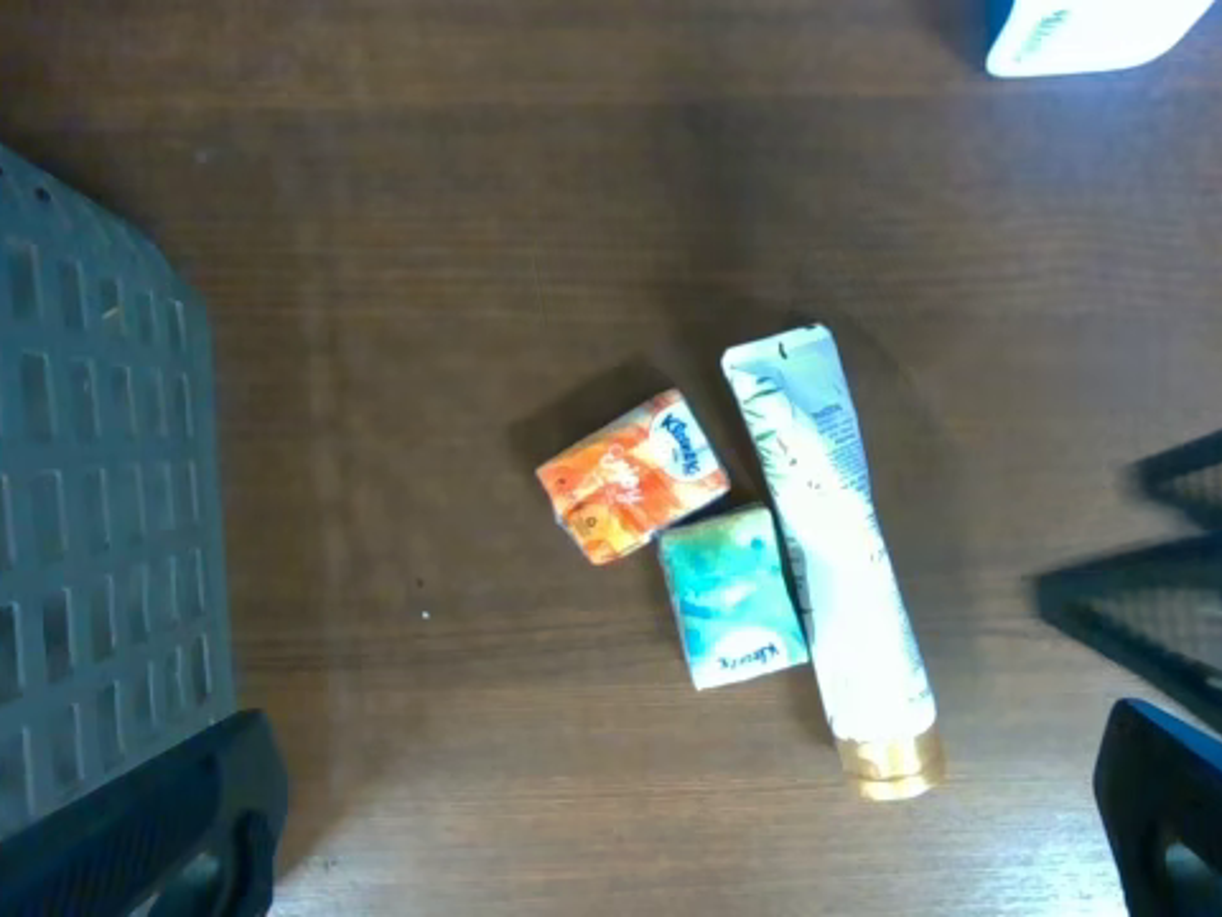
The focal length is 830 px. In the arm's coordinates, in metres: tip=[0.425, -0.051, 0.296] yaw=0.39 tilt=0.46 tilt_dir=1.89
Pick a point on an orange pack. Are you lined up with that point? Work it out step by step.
Orange pack: at (635, 475)
Going straight down, the gripper lands at: (674, 536)
Error right in the picture: about -0.018 m
Error up in the picture: about 0.028 m
Picture right, in the arm's axes = (cos(yaw), sin(yaw)) = (cos(0.39), sin(0.39)) = (0.925, 0.380)
Picture up, in the arm's axes = (-sin(yaw), cos(yaw)) = (-0.380, 0.925)
Move = error right * picture right + error up * picture up = -0.018 * (0.925, 0.380) + 0.028 * (-0.380, 0.925) = (-0.027, 0.019) m
Target = tip + move = (0.425, -0.051) + (-0.027, 0.019) = (0.398, -0.032) m
Length of the move = sqrt((-0.027)^2 + 0.019^2) = 0.033 m
Lined up (within 0.02 m)? 0.033 >= 0.02, so no
